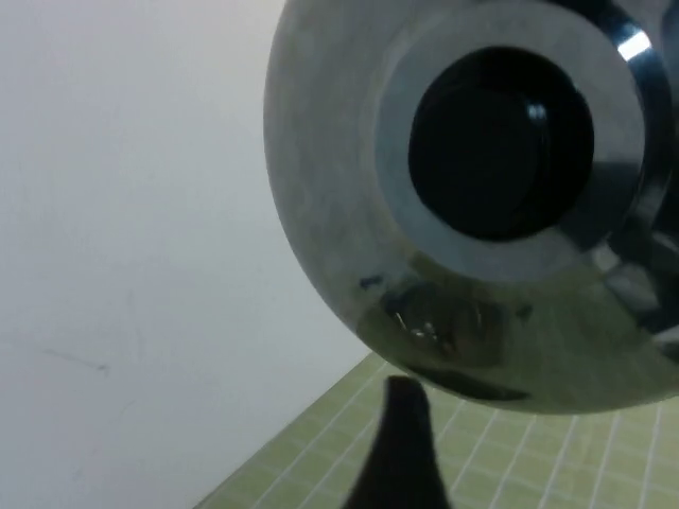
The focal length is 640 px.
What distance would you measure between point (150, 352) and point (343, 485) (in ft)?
0.95

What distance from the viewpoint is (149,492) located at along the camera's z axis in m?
0.59

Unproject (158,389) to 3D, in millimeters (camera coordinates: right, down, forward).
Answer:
(-160, 114, 580)

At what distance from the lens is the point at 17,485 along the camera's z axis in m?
0.47

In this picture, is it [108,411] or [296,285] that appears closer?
[108,411]

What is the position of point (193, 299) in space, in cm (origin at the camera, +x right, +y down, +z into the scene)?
(-13.4, 3.5, 60.6)

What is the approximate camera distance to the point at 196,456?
2.096 ft

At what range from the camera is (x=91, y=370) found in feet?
1.71

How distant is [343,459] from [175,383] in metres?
0.26

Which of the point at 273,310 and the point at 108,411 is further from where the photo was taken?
the point at 273,310

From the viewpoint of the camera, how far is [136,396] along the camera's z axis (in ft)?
1.83

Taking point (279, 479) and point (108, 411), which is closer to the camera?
point (108, 411)

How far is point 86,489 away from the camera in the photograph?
525 mm

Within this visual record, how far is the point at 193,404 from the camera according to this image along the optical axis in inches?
24.53

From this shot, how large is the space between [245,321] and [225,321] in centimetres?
3.1

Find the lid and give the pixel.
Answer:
(340,212)

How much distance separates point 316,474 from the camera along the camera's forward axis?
0.74 metres
